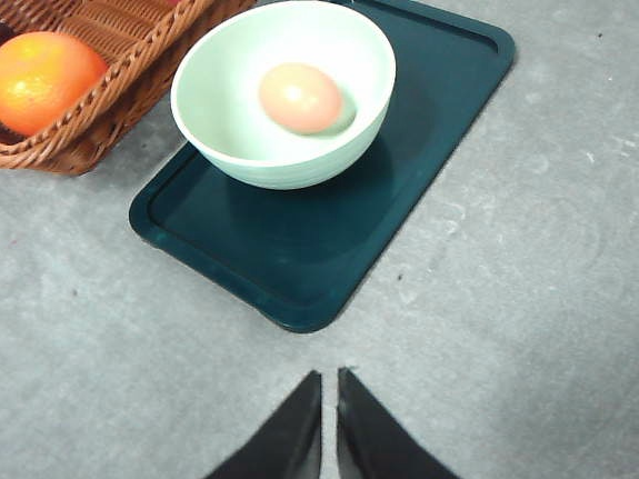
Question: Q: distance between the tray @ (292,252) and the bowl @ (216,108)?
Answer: 0.112 m

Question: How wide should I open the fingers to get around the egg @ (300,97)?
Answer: 0.056 m

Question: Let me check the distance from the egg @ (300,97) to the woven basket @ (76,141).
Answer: 0.147 m

